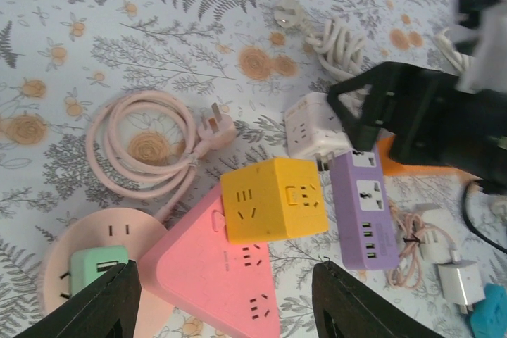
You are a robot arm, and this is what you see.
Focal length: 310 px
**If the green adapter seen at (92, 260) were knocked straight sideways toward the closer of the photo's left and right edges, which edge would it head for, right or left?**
Left

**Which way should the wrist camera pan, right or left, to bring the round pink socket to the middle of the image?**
Left

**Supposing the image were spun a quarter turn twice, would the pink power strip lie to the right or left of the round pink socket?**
Left

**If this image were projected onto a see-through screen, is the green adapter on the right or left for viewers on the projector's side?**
Left

